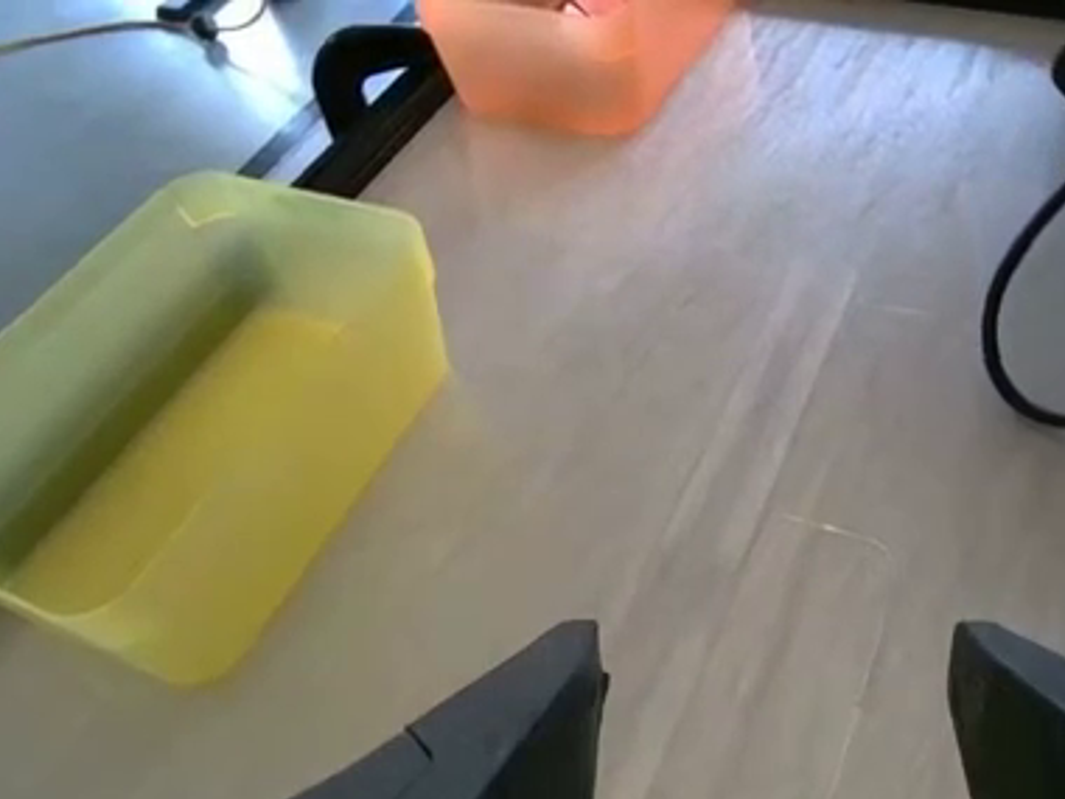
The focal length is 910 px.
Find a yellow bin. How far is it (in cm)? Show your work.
Location: (121, 477)
Edges: (14, 606), (311, 195)
Size in pixels = √((311 − 14)² + (606 − 195)²) = 507 px
Actual size ≈ 19.1 cm
Distance from the camera = focal length × actual size / size in pixels = 910 × 19.1 / 507 = 34.3 cm
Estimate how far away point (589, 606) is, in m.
0.314
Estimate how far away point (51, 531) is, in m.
0.350
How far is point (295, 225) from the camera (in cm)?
36.7
